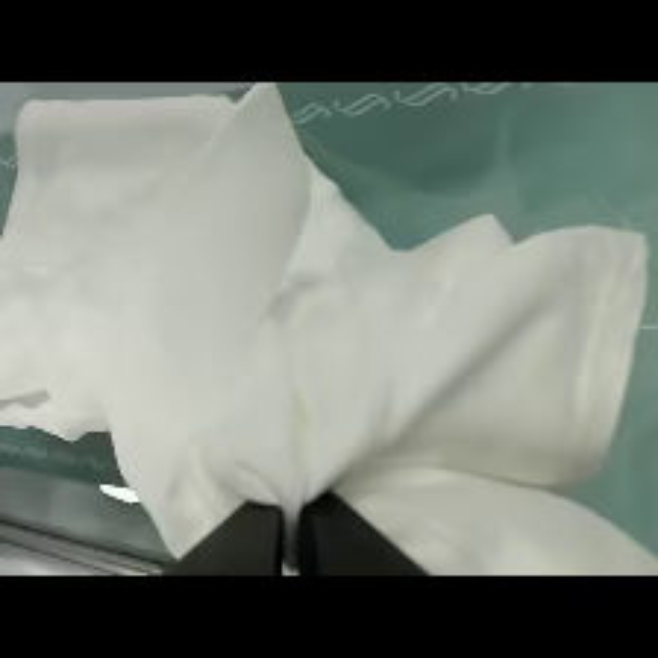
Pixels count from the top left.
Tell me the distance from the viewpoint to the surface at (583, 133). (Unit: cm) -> 31.1
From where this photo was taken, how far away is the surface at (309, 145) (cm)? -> 38.3
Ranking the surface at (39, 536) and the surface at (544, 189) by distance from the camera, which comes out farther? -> surface at (39, 536)
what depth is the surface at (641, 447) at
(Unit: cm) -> 32.5
